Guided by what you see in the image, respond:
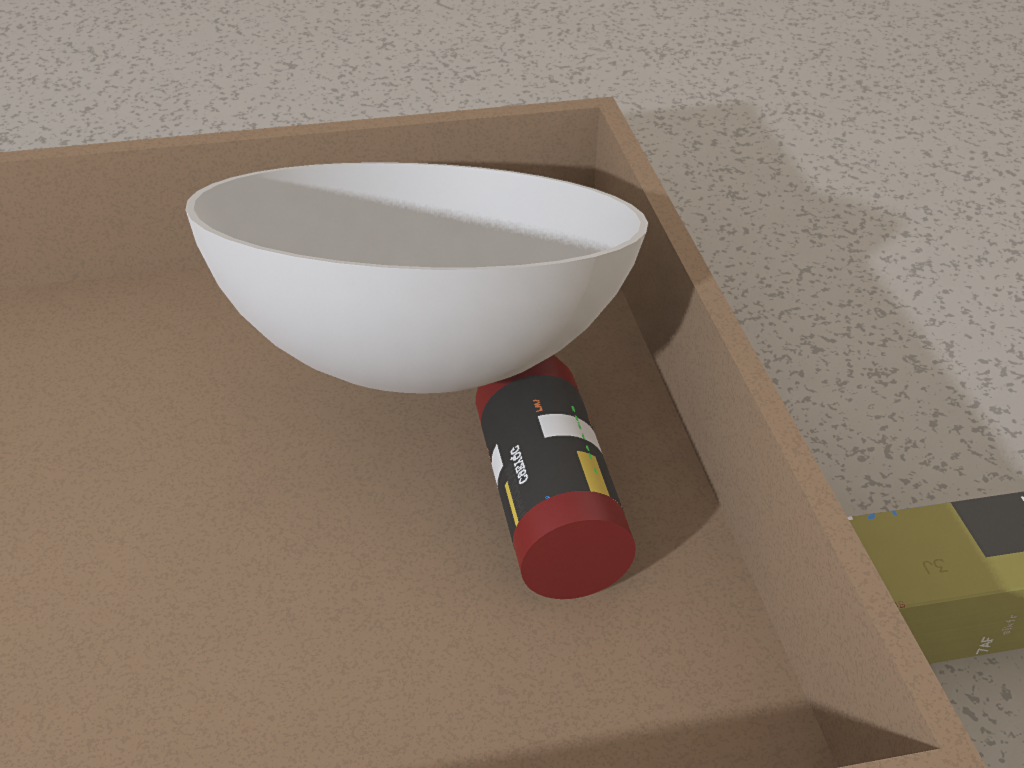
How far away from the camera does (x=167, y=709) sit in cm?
42.8

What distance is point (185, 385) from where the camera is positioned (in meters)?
0.560

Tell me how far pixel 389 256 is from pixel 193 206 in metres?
0.117

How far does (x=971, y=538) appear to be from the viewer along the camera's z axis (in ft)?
1.458

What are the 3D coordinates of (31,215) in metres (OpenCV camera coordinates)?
(-0.238, -0.083, 0.593)

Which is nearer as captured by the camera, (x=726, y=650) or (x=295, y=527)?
(x=726, y=650)

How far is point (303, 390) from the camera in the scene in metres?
0.558

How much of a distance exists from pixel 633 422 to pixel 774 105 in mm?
327

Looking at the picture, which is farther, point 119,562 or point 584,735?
point 119,562

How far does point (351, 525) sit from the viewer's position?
0.495 m

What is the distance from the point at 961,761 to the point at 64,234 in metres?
0.478

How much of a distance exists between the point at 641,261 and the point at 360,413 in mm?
153

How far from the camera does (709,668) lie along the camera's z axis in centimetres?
44.3

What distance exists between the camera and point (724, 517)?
50.0 cm

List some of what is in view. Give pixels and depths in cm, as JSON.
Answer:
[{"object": "bottle", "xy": [554, 483], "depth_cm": 45.3}]

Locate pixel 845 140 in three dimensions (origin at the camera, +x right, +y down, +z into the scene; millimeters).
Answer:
(207, -151, 743)

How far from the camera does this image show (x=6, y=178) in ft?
1.895

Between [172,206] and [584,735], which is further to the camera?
[172,206]
